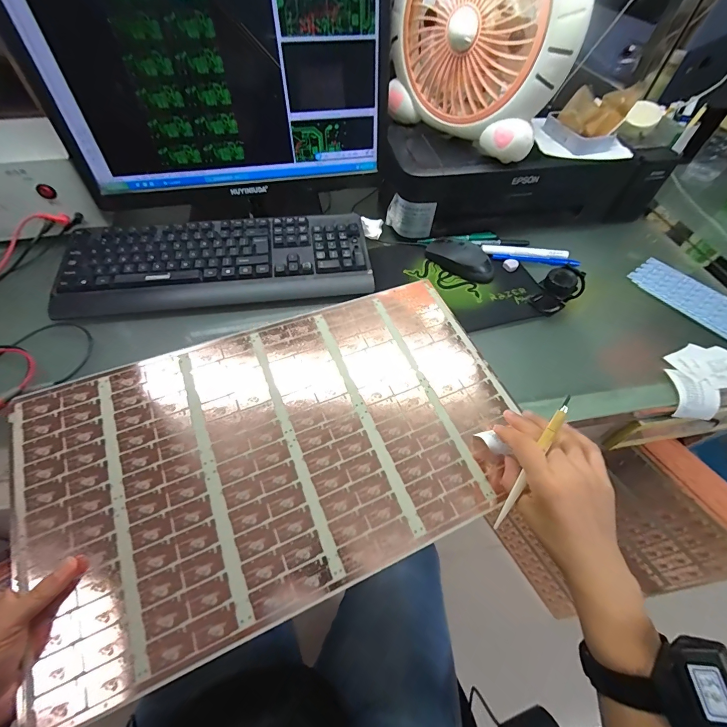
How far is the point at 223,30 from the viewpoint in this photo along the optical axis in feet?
1.479

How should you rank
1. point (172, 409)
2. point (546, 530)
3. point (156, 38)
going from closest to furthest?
point (546, 530) → point (172, 409) → point (156, 38)

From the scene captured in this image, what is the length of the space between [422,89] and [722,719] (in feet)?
2.354

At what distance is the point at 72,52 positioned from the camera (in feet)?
1.439

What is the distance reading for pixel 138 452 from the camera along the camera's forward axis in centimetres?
35.3

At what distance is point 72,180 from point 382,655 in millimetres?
807

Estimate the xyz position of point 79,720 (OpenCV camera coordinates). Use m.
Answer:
(-0.220, 0.276, 0.267)

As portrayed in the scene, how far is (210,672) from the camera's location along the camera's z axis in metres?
0.404

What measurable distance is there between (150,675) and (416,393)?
346mm

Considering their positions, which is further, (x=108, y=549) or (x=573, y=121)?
(x=573, y=121)

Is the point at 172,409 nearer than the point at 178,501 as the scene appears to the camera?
No

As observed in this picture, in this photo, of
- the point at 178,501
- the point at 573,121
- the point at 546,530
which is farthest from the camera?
the point at 573,121

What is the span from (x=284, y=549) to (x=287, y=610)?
48 millimetres

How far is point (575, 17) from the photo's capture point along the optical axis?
386mm

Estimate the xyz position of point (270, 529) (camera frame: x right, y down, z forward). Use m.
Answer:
(-0.089, 0.159, 0.330)

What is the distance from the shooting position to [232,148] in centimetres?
50.3

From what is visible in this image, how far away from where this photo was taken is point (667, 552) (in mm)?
664

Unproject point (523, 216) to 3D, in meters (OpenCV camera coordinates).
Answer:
(0.289, -0.264, 0.619)

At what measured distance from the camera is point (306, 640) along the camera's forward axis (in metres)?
0.499

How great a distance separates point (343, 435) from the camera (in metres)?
0.380

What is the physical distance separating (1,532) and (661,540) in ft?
3.372

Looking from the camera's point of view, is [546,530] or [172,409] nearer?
[546,530]

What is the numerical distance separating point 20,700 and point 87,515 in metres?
0.135
